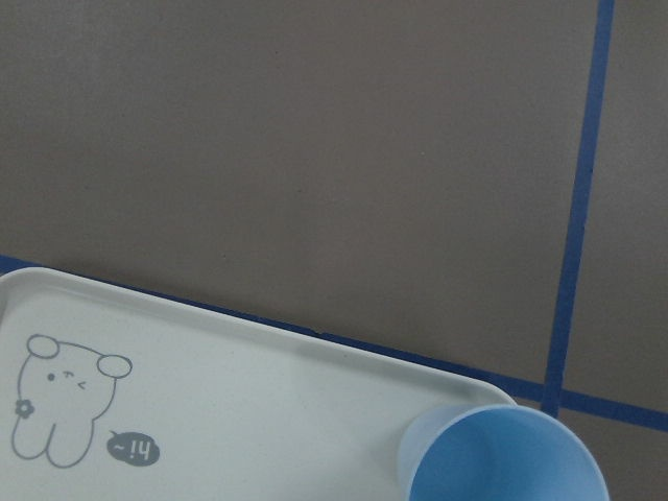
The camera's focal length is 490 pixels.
Tell me how far into the scene the point at (381, 109) sits, measured from the camera.
=> 296 millimeters
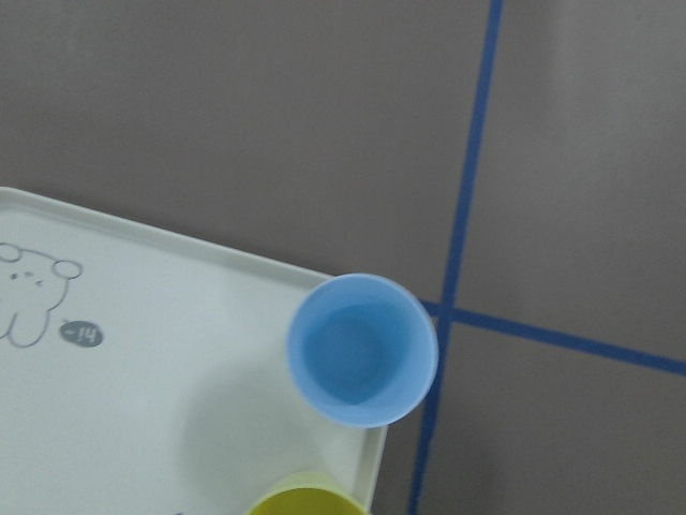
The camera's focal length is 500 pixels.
Tell me how far into the scene the point at (590, 323) sits, measured from the camera.
=> 309 millimeters
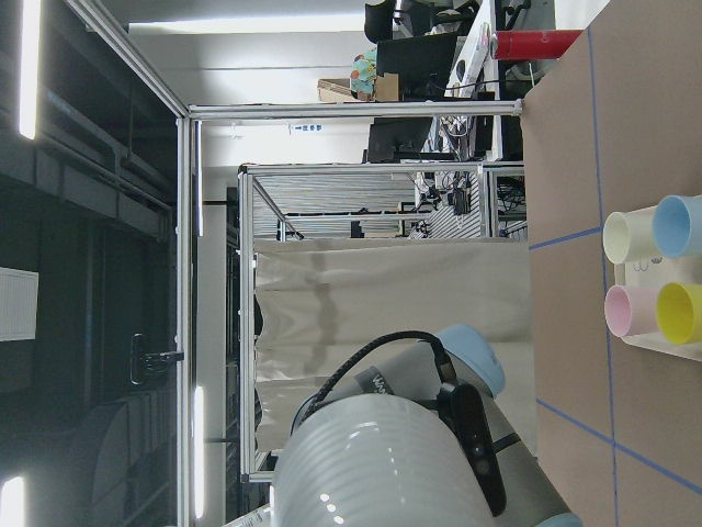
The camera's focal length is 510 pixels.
Tell me how far into the scene the point at (493, 211) sits, measured from the camera.
=> 1949 millimeters
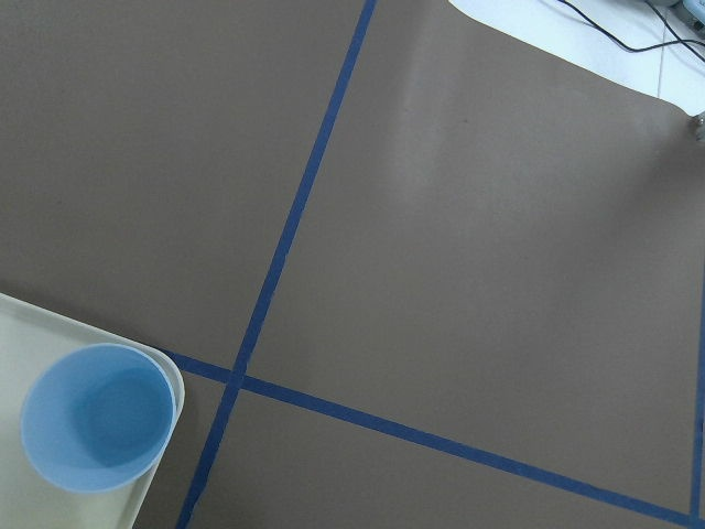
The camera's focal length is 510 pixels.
Tell me how far into the scene the point at (486, 362) sits, measured from the camera.
=> 422 millimeters
